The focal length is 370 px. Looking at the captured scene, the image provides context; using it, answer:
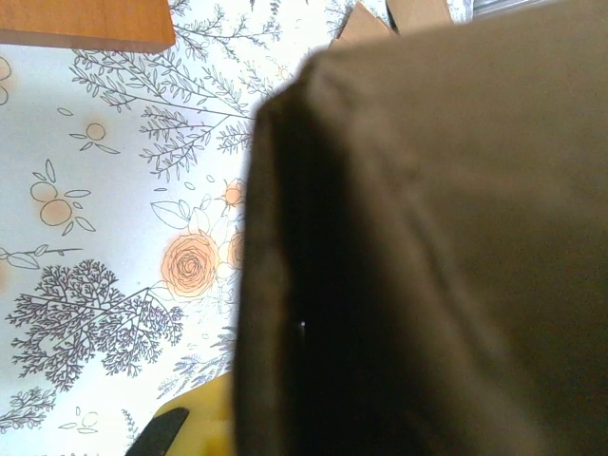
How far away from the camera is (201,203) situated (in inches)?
8.88

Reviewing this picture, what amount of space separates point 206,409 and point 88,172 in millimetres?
152

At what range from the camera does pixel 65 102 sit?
0.165 meters

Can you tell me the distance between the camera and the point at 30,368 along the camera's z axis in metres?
0.160

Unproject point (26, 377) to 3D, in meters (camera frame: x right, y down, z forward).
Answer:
(-0.122, 0.064, 0.159)

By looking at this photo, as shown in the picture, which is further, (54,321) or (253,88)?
(253,88)

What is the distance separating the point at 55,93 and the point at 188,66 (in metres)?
0.076

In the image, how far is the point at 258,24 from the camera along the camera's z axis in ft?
0.837

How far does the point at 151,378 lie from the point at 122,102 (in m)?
0.149

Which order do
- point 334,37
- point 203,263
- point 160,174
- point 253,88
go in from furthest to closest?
point 334,37, point 253,88, point 203,263, point 160,174

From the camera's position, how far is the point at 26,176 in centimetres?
15.5

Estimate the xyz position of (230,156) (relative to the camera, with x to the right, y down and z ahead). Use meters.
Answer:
(-0.050, -0.047, 0.241)

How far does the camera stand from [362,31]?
13.47 inches

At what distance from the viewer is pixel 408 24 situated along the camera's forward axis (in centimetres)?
42.7

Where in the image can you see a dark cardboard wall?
[427, 247]

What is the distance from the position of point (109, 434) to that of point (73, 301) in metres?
0.073

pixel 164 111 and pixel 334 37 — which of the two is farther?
pixel 334 37

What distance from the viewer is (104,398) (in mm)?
185
